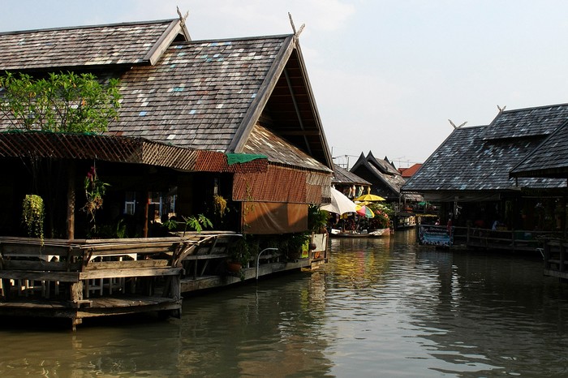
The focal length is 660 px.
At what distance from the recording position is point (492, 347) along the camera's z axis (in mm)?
10453

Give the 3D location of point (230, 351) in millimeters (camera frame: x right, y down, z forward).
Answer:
(-784, 2400, 9797)

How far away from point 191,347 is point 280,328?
2101mm

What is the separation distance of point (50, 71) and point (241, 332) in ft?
40.7

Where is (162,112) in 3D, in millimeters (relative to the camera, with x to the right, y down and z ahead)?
(-3111, -1967, 17031)

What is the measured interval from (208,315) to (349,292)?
4.83 meters

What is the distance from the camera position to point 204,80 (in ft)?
59.1

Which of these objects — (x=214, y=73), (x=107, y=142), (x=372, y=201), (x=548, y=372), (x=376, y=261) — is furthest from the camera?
(x=372, y=201)

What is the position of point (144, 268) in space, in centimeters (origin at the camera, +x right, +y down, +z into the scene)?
(-237, 135, 1130)

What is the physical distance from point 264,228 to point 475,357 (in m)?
8.29

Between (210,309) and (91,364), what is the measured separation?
4.66 metres

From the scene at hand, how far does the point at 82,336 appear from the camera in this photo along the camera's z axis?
10344mm

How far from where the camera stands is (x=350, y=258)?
86.5 ft

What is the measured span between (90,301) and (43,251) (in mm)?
1075

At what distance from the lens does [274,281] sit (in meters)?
18.3

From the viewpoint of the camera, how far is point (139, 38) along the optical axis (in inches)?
816

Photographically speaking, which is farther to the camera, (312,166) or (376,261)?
(376,261)

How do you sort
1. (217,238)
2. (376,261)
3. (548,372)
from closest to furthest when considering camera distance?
(548,372), (217,238), (376,261)

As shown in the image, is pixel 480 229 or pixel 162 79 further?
pixel 480 229

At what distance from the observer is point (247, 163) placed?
1464 cm

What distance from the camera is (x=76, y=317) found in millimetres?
10477

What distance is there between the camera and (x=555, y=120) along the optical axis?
3378 centimetres

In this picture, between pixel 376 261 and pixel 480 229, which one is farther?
pixel 480 229
